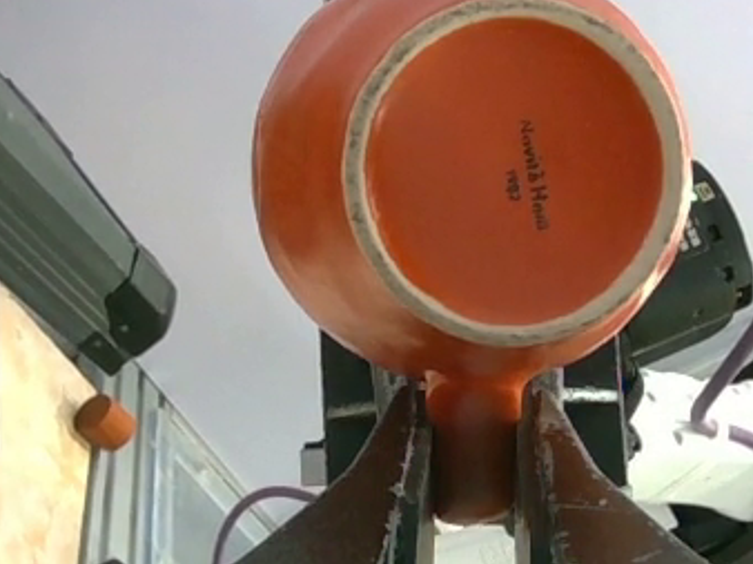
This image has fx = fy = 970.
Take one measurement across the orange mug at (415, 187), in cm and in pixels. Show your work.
Physical size ~ 5.2 cm
Endpoints: (266, 89), (622, 323)
Size in pixels = sqrt((622 - 266)**2 + (323 - 89)**2) = 426 px
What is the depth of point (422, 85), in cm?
10.6
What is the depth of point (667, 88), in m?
0.110
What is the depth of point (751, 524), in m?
0.534
